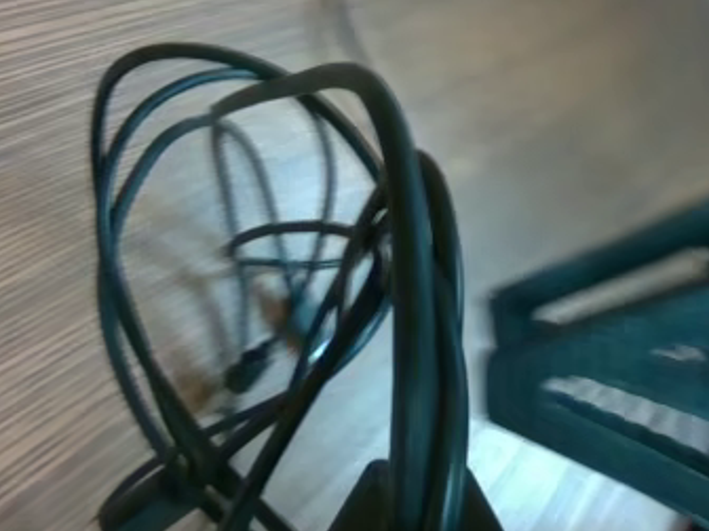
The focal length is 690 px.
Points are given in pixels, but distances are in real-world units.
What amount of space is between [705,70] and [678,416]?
681 millimetres

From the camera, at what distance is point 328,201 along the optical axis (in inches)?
13.14

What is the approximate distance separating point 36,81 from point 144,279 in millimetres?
80

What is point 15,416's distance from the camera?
23.6 centimetres

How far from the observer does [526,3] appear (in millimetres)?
473

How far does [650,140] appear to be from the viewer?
1.887 feet

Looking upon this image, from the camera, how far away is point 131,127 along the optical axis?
0.28 meters

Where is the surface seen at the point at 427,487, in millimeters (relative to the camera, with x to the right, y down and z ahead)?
(8, 25, 76)

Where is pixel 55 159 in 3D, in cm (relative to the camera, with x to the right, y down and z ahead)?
(-10.6, -3.8, 25.5)

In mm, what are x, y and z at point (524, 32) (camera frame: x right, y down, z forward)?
(119, -163, 466)

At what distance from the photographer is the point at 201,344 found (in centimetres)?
28.2

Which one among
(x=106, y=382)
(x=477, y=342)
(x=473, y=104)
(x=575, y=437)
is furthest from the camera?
(x=473, y=104)

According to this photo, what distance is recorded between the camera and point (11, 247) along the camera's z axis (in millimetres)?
243

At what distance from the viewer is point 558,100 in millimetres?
483

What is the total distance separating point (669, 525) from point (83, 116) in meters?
0.49

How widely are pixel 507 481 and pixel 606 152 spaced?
0.890 ft

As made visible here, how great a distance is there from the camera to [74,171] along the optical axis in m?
0.26

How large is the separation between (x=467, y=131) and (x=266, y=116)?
14.3 centimetres

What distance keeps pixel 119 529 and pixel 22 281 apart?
0.303 ft

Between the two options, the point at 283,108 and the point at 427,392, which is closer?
the point at 427,392

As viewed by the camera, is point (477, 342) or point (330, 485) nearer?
point (330, 485)

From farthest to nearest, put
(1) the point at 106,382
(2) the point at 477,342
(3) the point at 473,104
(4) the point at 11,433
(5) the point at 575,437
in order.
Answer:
(3) the point at 473,104 → (2) the point at 477,342 → (1) the point at 106,382 → (4) the point at 11,433 → (5) the point at 575,437

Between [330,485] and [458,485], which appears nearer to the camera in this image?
[458,485]
